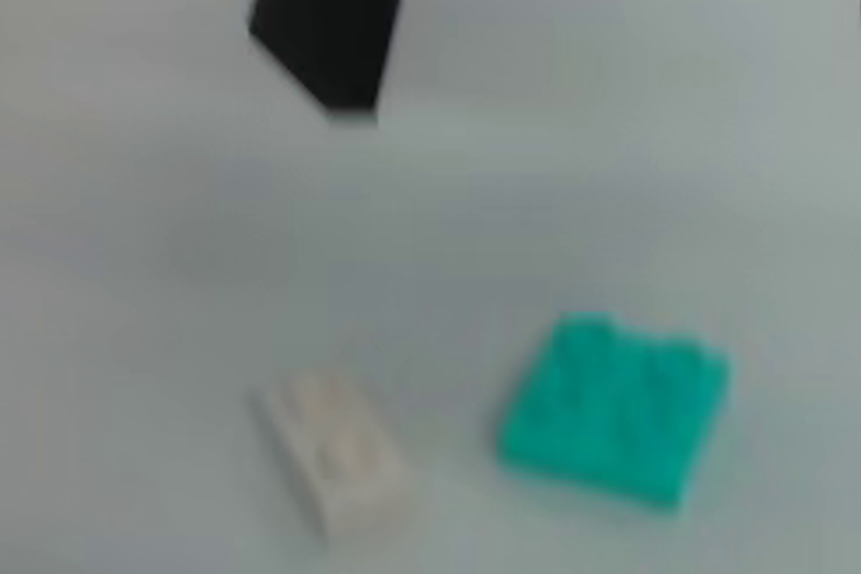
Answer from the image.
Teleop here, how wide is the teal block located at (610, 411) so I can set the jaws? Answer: 3 cm
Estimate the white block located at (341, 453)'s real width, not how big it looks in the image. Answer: 2 cm
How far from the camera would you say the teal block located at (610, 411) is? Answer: 35 cm
